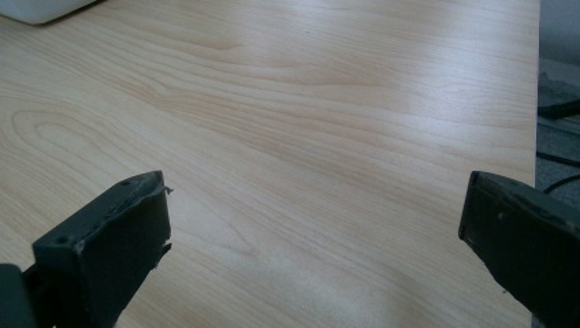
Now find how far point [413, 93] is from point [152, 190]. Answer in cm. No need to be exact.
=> Approximately 17 cm.
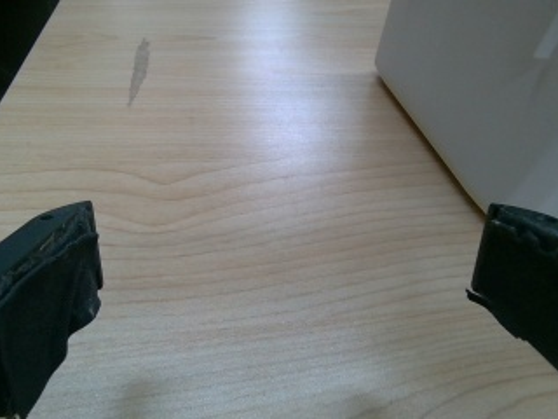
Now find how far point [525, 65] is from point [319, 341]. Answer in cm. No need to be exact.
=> Approximately 13 cm.
